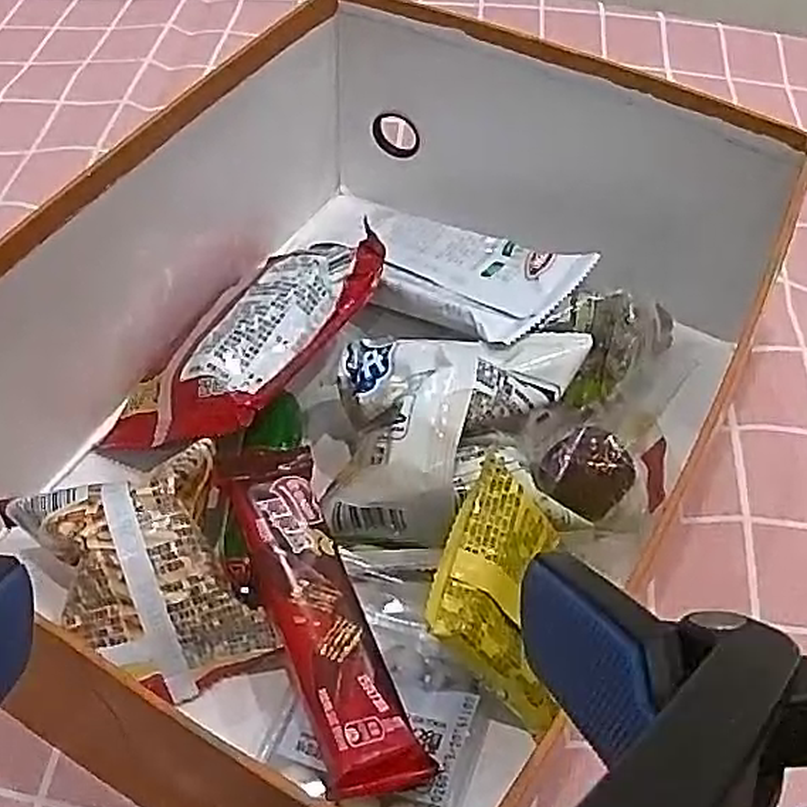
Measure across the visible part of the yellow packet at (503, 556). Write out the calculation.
True size ~ 6.8 cm
Edge pixels: (490, 691), (512, 466)
Size in the image = sqrt((512 - 490)**2 + (691 - 466)**2) = 226 px
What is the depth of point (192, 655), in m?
0.32
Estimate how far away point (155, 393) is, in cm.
42.1
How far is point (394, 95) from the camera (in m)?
0.46
